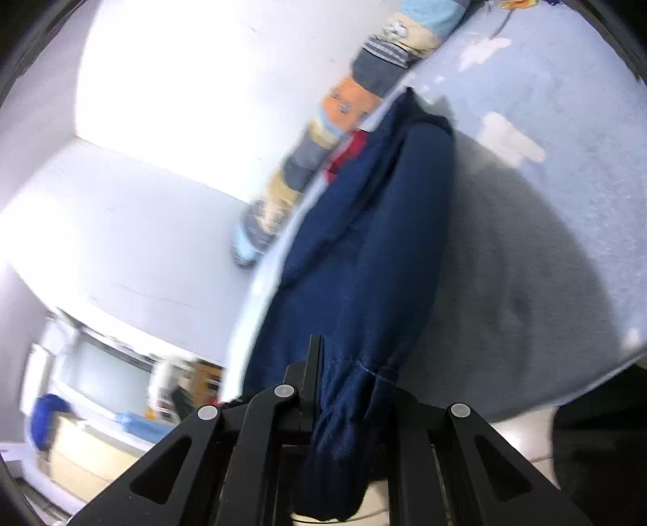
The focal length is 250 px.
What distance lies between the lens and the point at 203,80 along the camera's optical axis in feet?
2.95

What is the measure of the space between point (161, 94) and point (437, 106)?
4.985ft

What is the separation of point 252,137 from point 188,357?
1.24 meters

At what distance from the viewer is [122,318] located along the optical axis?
839mm

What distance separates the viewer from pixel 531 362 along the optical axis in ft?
0.35

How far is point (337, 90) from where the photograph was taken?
0.64 m

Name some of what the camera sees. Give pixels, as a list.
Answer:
- garment [364, 243]

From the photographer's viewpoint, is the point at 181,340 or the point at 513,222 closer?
the point at 513,222

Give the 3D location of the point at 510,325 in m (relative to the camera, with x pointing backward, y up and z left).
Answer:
(-0.129, -0.033, -0.119)

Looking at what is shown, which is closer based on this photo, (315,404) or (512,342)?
(315,404)

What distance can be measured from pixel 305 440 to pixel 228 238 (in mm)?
1464

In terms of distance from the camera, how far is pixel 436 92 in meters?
0.32

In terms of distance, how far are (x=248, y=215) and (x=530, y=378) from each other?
4.002ft

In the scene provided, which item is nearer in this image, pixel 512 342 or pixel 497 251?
pixel 512 342

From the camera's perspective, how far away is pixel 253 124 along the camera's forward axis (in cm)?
115.4

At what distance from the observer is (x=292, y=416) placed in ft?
0.23

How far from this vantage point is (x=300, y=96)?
1.03 metres

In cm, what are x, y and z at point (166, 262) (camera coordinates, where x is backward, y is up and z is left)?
(-109.2, 6.8, 84.6)
